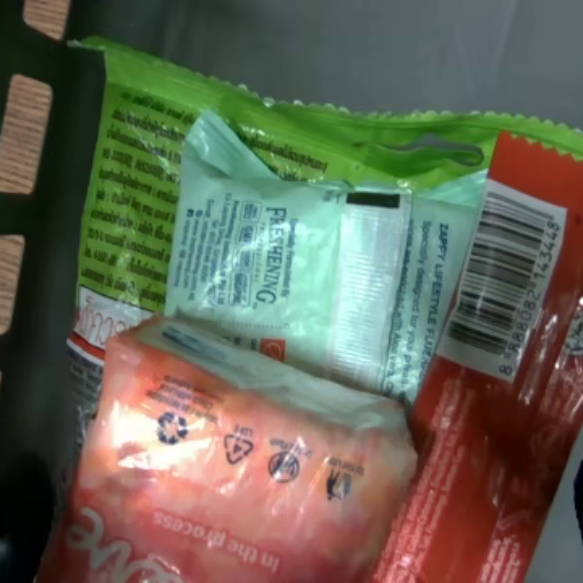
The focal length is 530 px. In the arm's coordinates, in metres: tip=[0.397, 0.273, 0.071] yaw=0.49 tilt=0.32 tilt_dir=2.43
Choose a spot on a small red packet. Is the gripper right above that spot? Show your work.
Small red packet: pixel (572, 221)
Where the gripper would land: (338, 382)
Error right in the image ≈ 0.048 m
Error up in the image ≈ 0.047 m
Image right, in the arm's axes = (cos(yaw), sin(yaw)) = (cos(0.49), sin(0.49)) = (0.882, 0.471)
Image up, in the arm's axes = (-sin(yaw), cos(yaw)) = (-0.471, 0.882)
Move = error right × image right + error up × image up = 0.048 × (0.882, 0.471) + 0.047 × (-0.471, 0.882) = (0.020, 0.064) m
New position = tip + move = (0.397, 0.273) + (0.020, 0.064) = (0.417, 0.337) m
Distance to move = √(0.020² + 0.064²) = 0.067 m
Lined up (within 0.02 m)? 0.067 ≥ 0.02, so no
